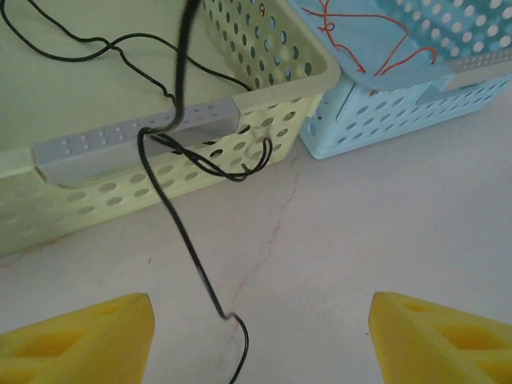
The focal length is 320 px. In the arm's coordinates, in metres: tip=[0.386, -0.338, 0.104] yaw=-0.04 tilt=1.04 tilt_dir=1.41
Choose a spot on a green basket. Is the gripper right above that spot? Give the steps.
Green basket: at (264, 48)
Where the gripper would land: (230, 346)
Error right in the picture ≈ 0.010 m
Error up in the picture ≈ 0.176 m
Picture right, in the arm's axes = (cos(yaw), sin(yaw)) = (cos(-0.04), sin(-0.04)) = (0.999, -0.040)
Picture up, in the arm's axes = (-sin(yaw), cos(yaw)) = (0.040, 0.999)
Move = error right × picture right + error up × picture up = 0.010 × (0.999, -0.040) + 0.176 × (0.040, 0.999) = (0.017, 0.175) m
Goal = tip + move = (0.386, -0.338) + (0.017, 0.175) = (0.403, -0.163) m
Length of the move = √(0.017² + 0.175²) = 0.176 m
Lined up (within 0.02 m)? 0.176 ≥ 0.02, so no
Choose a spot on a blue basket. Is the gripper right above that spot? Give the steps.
Blue basket: at (384, 121)
Where the gripper would land: (230, 346)
Error right in the picture ≈ 0.096 m
Error up in the picture ≈ 0.136 m
Picture right, in the arm's axes = (cos(yaw), sin(yaw)) = (cos(-0.04), sin(-0.04)) = (0.999, -0.040)
Picture up, in the arm's axes = (-sin(yaw), cos(yaw)) = (0.040, 0.999)
Move = error right × picture right + error up × picture up = 0.096 × (0.999, -0.040) + 0.136 × (0.040, 0.999) = (0.101, 0.132) m
Goal = tip + move = (0.386, -0.338) + (0.101, 0.132) = (0.487, -0.206) m
Length of the move = √(0.101² + 0.132²) = 0.166 m
Lined up (within 0.02 m)? 0.166 ≥ 0.02, so no
